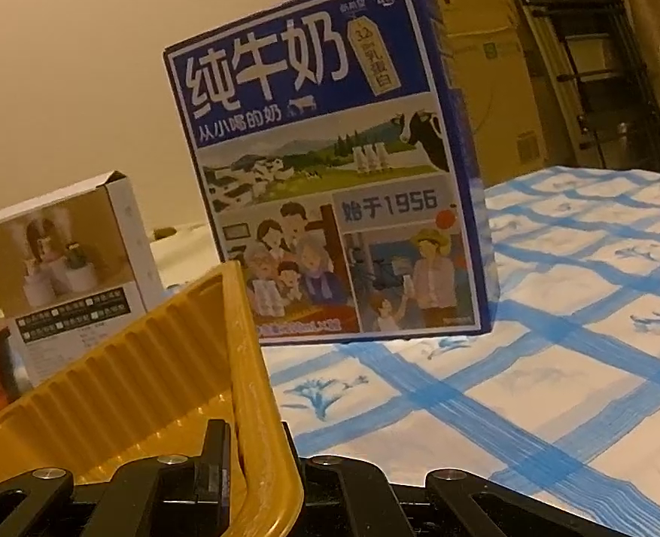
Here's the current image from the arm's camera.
**Do you think pixel (646, 422) or pixel (472, 279) is closer to the camera?**
pixel (646, 422)

**Is pixel (326, 38) out past 98 centimeters from the camera? Yes or no?**
no

**depth of pixel (22, 10)
Give it in cm.**
approx. 108.1 centimeters

**Compare pixel (622, 96) with pixel (151, 376): which one is closer to the camera?**
pixel (151, 376)

